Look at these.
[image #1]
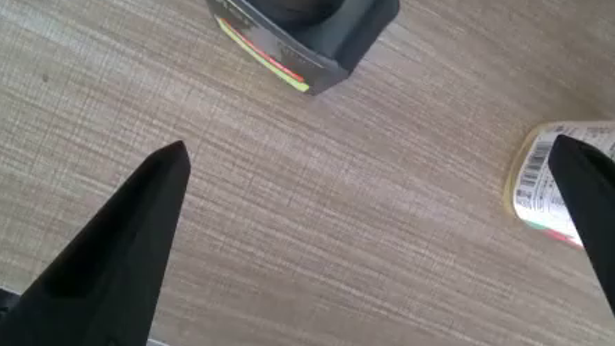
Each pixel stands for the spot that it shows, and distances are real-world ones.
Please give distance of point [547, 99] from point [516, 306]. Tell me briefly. Estimated: 13.4 cm.
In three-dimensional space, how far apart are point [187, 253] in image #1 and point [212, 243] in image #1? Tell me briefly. About 1.5 cm apart.
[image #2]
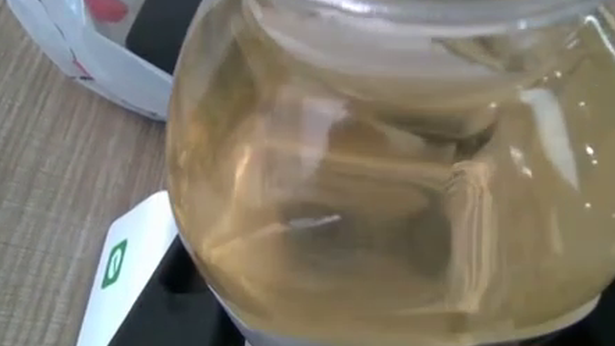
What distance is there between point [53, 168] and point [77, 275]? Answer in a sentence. That's roughly 5.0 cm.
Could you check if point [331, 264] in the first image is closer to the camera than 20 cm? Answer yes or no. no
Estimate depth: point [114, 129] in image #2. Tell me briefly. 23.8 cm.
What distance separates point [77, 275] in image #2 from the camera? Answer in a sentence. The camera is 20.0 cm from point [77, 275] in image #2.
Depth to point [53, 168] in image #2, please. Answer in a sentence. That's 21.2 cm.
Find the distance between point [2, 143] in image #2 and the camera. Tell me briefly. About 20.3 cm from the camera.
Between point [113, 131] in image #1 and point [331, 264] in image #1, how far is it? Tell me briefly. Somewhere around 14.2 cm.
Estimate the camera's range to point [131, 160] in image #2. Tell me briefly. Depth: 23.6 cm.
